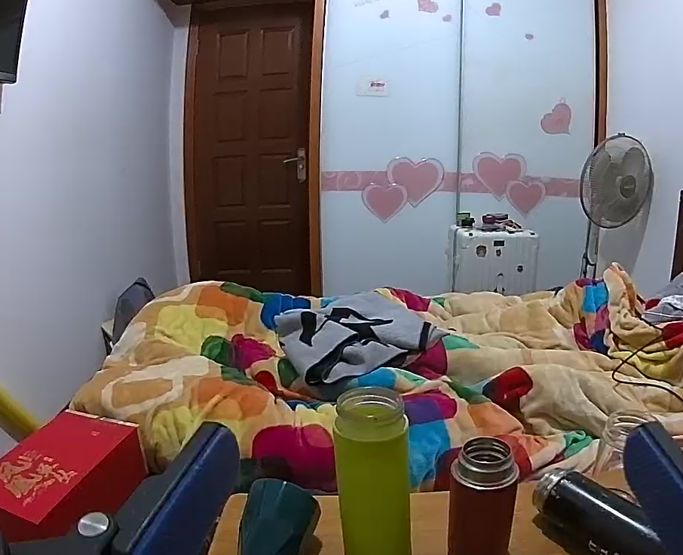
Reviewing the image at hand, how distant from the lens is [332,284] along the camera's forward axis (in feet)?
8.186

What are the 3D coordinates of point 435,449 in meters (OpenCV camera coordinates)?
(0.140, 0.271, 0.679)

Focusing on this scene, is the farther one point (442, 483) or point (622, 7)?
point (622, 7)

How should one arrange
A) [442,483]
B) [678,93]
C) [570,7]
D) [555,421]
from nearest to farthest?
[442,483]
[555,421]
[678,93]
[570,7]

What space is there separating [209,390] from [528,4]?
2.434m

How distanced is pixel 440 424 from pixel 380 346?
0.276 metres

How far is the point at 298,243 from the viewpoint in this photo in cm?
306.0

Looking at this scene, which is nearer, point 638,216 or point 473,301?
point 473,301

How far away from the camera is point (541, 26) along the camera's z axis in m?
2.077

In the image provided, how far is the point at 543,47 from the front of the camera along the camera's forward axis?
211.1 centimetres

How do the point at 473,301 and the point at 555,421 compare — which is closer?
the point at 555,421

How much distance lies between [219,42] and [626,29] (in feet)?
8.190

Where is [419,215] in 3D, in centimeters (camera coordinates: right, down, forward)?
(40.5, -32.8, 239.2)

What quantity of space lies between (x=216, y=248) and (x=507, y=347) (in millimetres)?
2440

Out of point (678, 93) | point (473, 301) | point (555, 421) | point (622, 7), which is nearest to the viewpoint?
point (555, 421)

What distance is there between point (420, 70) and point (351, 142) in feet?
1.701

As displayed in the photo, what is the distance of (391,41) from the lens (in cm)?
217.3

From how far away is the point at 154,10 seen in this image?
232.2 cm

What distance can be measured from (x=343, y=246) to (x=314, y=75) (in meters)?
0.914

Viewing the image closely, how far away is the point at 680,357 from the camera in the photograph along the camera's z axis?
777mm

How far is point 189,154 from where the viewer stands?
9.612ft

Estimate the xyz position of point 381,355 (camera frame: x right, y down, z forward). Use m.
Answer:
(0.082, 0.161, 0.946)

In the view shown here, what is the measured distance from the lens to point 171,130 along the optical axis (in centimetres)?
288.4
